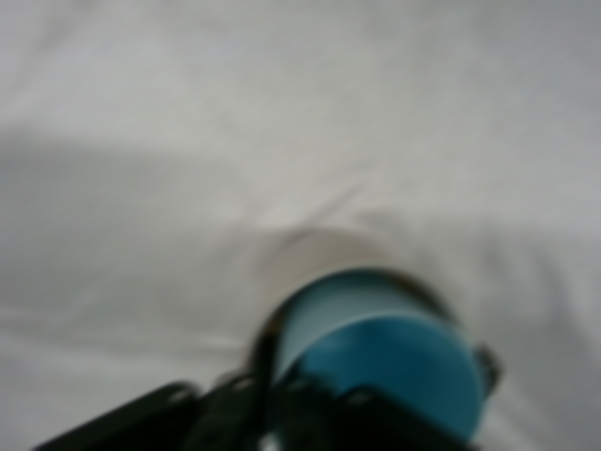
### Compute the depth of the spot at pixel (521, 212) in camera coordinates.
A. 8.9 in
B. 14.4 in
A

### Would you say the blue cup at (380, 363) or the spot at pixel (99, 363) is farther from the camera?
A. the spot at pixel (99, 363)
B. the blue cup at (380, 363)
A

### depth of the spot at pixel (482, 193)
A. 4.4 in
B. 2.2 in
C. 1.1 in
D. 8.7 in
D

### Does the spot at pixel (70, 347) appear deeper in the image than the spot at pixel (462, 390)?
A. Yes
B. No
A

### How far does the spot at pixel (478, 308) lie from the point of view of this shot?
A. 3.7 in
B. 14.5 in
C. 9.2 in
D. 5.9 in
C

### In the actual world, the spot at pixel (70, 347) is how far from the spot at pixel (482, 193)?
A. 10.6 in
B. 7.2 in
A

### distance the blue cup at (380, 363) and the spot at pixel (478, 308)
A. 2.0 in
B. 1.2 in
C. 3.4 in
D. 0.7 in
C

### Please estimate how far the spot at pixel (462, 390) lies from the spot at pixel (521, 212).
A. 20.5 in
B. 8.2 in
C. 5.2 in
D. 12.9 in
C

